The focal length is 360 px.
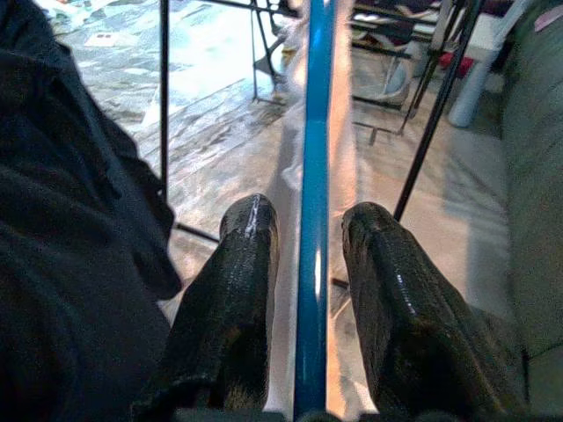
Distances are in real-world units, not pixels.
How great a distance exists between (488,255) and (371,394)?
40.43 inches

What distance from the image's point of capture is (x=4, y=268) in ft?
0.509

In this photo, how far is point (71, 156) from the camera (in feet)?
0.789

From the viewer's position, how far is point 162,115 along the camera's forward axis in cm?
84.6

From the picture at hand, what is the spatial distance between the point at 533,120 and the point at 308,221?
3.305 ft

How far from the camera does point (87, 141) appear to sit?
24.9 centimetres

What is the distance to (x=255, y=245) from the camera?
0.249 feet

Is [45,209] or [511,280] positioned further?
[511,280]

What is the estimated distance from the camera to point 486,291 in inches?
34.77

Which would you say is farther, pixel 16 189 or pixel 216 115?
pixel 216 115

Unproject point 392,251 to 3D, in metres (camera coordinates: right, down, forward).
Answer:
(0.023, 0.009, 0.071)

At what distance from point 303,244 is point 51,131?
0.211 m

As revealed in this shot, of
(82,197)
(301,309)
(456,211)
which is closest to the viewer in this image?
(301,309)

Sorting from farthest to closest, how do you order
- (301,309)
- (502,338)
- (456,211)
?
(456,211) → (502,338) → (301,309)

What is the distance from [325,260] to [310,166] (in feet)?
0.112

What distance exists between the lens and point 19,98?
20.6 cm

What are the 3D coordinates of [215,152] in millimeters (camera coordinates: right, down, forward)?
(-224, -187, 1211)

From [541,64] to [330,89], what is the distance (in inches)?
43.89

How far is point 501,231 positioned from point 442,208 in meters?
0.166

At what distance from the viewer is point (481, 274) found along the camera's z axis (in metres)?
0.908

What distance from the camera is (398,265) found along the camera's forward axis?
0.223ft

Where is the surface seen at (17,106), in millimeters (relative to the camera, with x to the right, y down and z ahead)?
(-153, -59, 206)

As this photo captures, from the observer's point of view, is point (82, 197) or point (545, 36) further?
point (545, 36)
